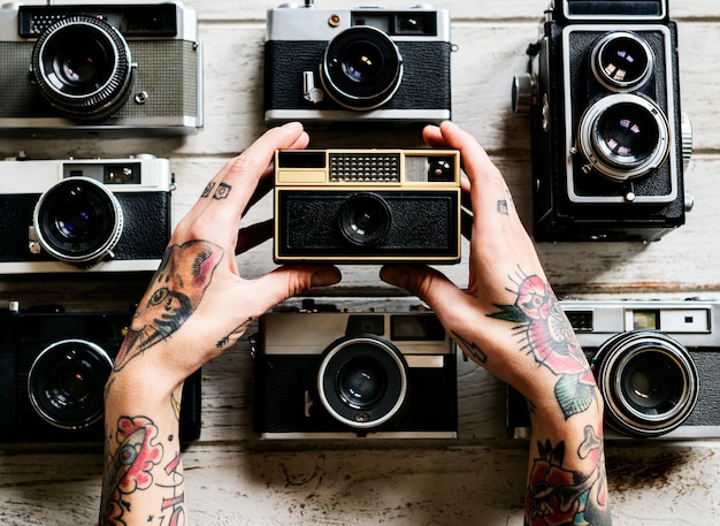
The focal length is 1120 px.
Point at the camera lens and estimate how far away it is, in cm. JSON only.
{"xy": [645, 382], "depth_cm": 70.0}
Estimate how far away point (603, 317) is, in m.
0.695
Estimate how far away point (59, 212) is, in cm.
70.6
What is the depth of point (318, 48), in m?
0.717
